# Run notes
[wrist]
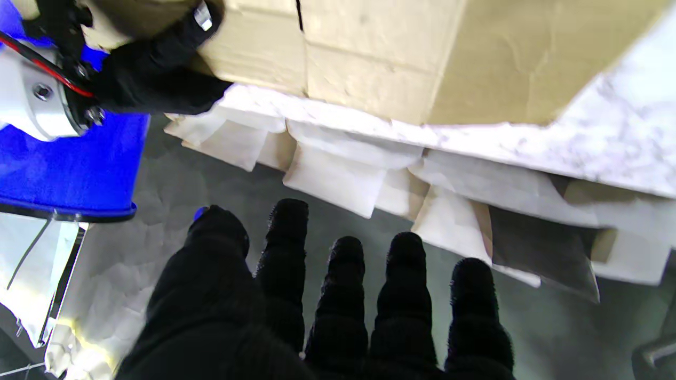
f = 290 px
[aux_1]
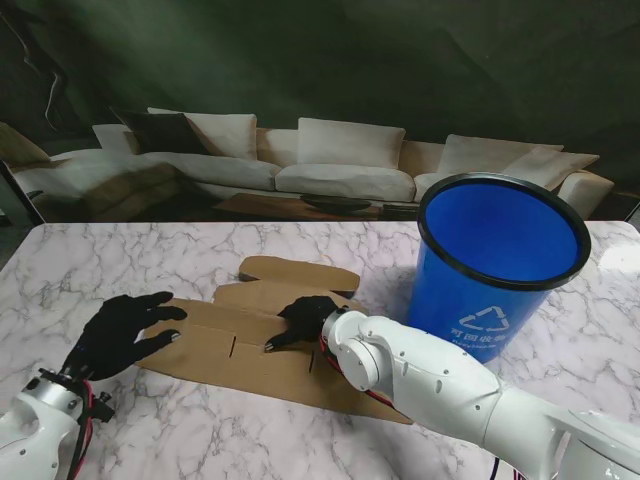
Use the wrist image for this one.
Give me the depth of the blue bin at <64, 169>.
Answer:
38.8 centimeters.
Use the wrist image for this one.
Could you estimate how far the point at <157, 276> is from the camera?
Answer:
99.0 centimeters.
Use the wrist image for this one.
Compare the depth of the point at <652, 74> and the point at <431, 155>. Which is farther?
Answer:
The point at <431, 155>.
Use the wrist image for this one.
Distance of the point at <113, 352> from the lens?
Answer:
100.2 centimeters.
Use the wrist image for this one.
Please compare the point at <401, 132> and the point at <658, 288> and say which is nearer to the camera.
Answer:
The point at <401, 132>.
